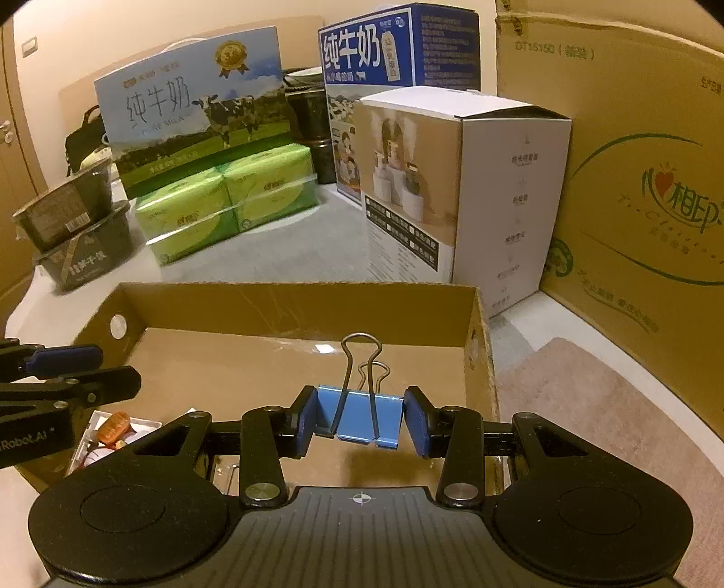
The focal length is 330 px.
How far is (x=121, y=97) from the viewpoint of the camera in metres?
0.294

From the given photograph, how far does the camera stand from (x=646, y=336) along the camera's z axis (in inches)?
8.40

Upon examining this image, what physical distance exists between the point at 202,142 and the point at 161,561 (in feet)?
1.635

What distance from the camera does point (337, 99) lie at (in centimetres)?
39.7

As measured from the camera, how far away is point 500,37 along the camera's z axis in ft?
0.686

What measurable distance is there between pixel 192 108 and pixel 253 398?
0.394 meters

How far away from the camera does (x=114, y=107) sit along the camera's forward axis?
0.972 ft

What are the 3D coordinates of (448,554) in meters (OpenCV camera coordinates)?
(0.013, 0.038, 0.042)

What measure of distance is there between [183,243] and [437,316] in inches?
13.92

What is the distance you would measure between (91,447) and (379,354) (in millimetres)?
233

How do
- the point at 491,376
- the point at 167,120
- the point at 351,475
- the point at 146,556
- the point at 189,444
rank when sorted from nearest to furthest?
the point at 146,556, the point at 189,444, the point at 491,376, the point at 351,475, the point at 167,120

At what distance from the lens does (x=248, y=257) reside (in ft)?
1.317

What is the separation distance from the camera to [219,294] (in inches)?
10.35

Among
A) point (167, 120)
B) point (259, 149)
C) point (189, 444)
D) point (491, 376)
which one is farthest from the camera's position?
point (259, 149)

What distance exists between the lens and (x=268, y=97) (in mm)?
404

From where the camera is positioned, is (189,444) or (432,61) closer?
(189,444)

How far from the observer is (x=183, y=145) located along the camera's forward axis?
38.5cm

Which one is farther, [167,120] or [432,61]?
[167,120]

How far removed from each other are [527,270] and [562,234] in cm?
4.9

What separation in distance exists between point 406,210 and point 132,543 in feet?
0.811

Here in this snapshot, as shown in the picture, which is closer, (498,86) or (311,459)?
(311,459)

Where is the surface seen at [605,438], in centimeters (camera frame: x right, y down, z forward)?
(17.8, 9.1, 18.8)

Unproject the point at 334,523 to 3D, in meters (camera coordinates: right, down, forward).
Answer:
(-0.005, 0.036, 0.050)
